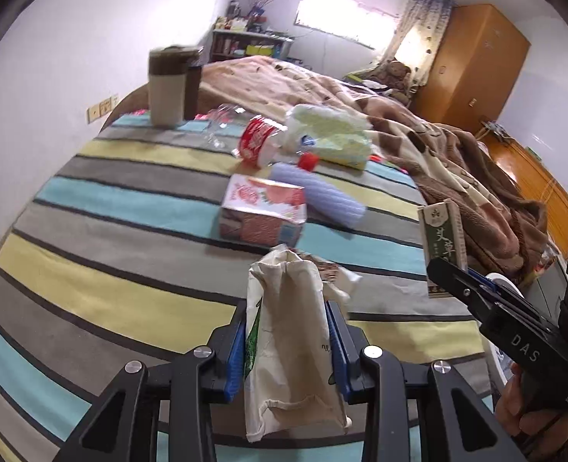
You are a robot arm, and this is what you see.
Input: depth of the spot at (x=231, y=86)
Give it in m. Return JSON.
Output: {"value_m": 0.576}
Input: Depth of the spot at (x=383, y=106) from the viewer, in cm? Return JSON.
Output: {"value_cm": 76.4}
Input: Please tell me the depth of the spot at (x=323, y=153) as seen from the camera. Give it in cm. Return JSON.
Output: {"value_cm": 33.7}
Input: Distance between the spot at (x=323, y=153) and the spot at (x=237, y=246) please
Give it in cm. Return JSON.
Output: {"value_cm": 20.9}
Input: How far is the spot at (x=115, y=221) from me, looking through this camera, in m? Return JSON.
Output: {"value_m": 0.186}
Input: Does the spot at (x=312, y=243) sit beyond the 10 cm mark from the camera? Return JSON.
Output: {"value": true}
